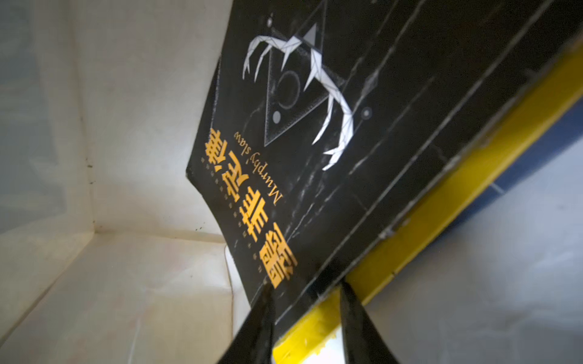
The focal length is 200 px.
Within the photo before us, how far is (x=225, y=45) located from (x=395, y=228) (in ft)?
0.520

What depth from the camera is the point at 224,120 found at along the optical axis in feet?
0.502

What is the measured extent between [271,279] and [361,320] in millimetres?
66

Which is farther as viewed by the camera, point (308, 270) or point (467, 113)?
point (308, 270)

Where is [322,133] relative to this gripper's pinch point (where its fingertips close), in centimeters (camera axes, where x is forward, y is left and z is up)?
(0.4, -1.0, 7.1)

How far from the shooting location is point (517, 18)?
54 mm

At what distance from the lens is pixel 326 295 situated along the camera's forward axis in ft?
0.324

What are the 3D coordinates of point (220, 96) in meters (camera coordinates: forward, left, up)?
(0.155, 0.061, 0.058)

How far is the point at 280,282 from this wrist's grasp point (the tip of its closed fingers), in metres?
0.026

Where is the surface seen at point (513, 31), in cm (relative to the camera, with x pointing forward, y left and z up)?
(5.5, -5.7, 3.7)

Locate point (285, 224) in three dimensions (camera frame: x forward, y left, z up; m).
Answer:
(0.116, 0.008, -0.025)

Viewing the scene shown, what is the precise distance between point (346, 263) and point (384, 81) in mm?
73

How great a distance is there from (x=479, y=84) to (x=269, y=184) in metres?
0.101

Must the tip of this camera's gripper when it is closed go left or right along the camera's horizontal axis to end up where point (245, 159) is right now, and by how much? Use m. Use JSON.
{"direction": "left", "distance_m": 0.038}

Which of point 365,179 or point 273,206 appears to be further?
point 273,206

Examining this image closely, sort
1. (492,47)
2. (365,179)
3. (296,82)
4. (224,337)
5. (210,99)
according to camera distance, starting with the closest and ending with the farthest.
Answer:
(492,47)
(365,179)
(296,82)
(210,99)
(224,337)

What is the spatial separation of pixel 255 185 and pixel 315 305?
0.073 m

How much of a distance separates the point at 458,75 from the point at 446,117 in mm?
12

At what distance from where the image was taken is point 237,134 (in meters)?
0.143

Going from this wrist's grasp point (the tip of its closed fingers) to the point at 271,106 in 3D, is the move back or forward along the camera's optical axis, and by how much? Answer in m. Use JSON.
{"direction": "forward", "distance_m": 0.025}

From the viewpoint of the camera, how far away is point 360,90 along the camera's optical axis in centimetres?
8.5

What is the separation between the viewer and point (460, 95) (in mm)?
64

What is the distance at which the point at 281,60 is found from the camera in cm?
11.3

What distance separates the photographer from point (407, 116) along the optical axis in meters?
0.074

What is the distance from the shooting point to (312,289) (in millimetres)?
103

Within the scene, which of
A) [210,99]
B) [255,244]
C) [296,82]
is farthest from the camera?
[210,99]

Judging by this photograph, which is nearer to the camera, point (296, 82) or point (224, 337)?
point (296, 82)
